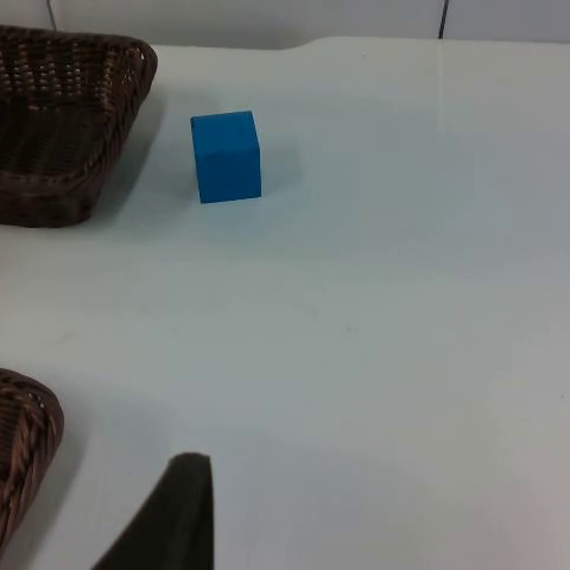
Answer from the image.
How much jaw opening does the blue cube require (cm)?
About 4.9 centimetres
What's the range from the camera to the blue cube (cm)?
About 55.2 centimetres
